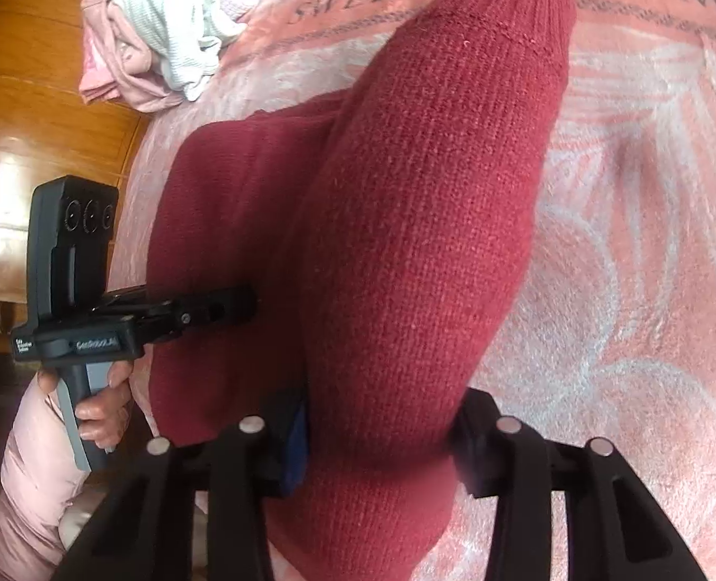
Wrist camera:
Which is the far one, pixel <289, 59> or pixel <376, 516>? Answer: pixel <289, 59>
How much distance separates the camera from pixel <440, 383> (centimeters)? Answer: 8.6 cm
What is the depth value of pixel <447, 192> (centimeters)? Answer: 7.7 cm
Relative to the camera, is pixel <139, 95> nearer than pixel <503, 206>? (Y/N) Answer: N
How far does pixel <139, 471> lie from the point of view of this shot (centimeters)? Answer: 5.9 cm
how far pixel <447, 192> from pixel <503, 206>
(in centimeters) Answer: 1.7 cm
